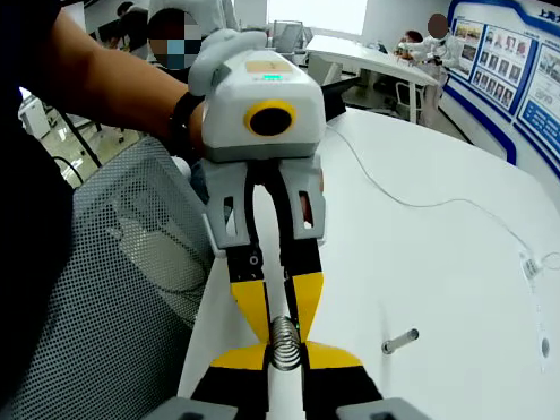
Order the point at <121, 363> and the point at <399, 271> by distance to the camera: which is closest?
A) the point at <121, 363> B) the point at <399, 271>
A) the point at <121, 363>
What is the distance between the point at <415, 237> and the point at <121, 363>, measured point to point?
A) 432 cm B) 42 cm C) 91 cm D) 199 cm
B) 42 cm
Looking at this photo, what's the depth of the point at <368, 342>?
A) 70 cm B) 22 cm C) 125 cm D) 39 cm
B) 22 cm
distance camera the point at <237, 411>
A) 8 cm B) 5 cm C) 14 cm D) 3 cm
B) 5 cm
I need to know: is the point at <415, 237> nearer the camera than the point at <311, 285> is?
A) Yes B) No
B) No
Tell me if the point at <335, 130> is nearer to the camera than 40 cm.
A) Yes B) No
B) No
